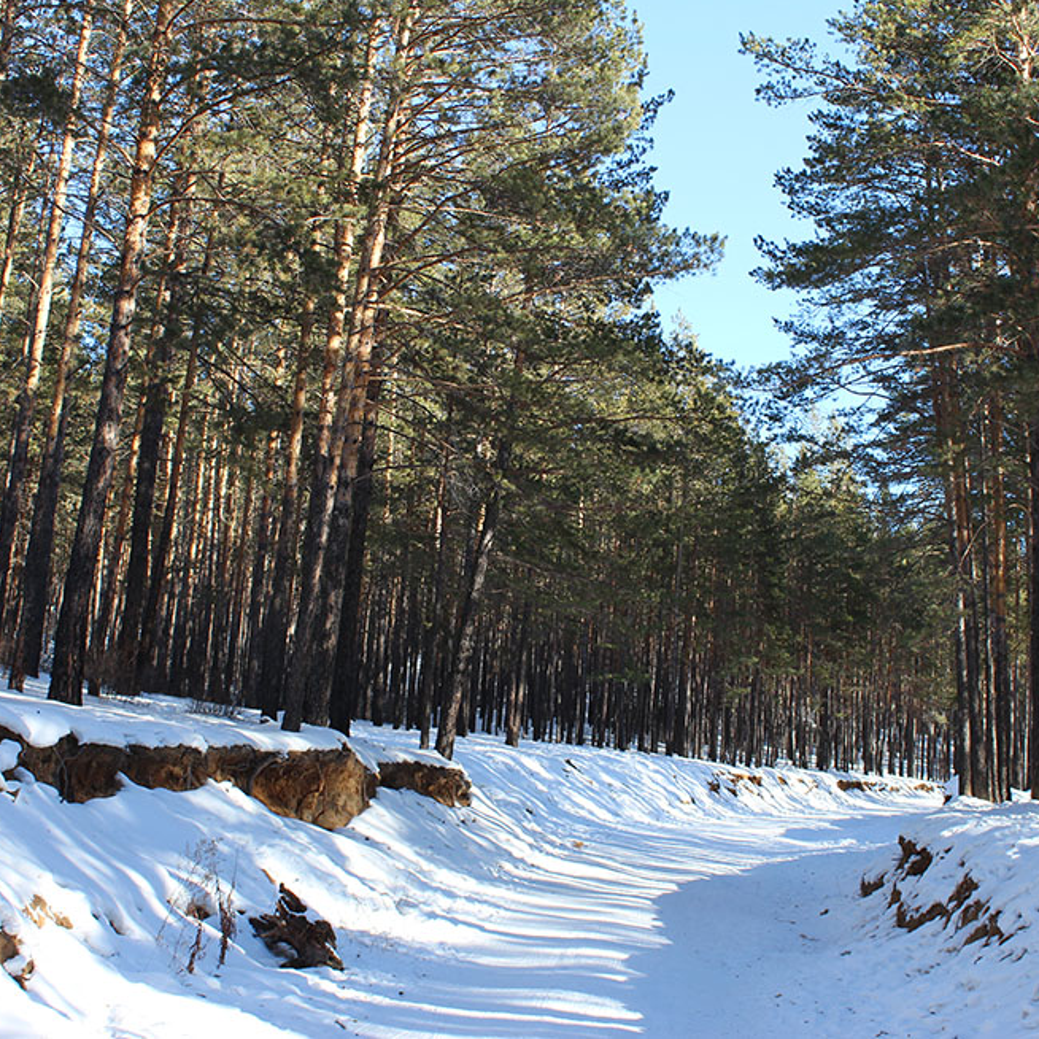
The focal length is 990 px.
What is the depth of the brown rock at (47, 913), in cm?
600.8
